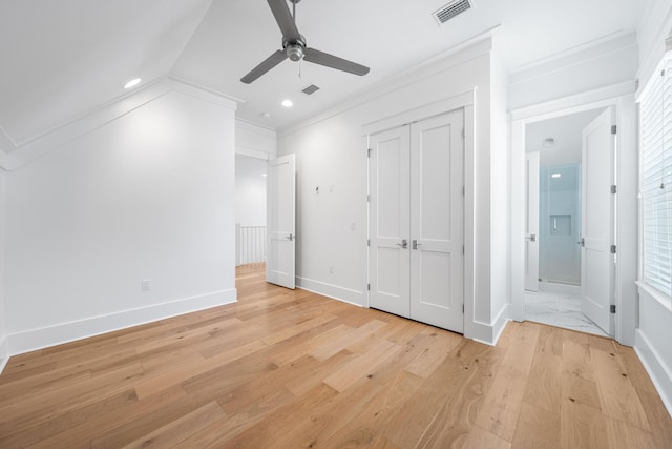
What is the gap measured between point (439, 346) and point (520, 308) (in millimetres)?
1352

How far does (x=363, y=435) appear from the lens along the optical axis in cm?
143

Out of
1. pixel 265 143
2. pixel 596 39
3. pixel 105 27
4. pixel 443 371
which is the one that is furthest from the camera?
pixel 265 143

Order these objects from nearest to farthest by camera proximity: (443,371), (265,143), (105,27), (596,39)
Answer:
(105,27), (443,371), (596,39), (265,143)

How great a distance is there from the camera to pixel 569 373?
1997 millimetres

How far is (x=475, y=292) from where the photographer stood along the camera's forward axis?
258cm

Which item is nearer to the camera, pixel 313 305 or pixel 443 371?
pixel 443 371

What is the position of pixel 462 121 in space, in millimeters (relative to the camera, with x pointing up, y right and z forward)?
(1072, 1318, 2674)

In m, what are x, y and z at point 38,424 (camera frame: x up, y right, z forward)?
(-1.18, -1.76, 1.52)

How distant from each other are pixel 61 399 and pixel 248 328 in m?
1.43

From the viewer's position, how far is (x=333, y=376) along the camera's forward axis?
1.97 metres

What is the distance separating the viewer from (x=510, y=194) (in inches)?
120

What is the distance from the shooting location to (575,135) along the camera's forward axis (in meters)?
4.00

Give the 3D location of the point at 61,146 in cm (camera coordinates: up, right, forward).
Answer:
(78, -275, 257)

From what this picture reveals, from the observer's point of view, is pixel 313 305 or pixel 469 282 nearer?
pixel 469 282

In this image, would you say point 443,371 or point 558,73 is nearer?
point 443,371

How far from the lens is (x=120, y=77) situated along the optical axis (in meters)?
2.40

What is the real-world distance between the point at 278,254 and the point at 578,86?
465 centimetres

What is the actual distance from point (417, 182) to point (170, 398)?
9.69 feet

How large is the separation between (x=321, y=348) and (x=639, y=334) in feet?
9.24

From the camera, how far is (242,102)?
3.87m

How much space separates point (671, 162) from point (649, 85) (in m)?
0.83

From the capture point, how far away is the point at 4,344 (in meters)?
2.22
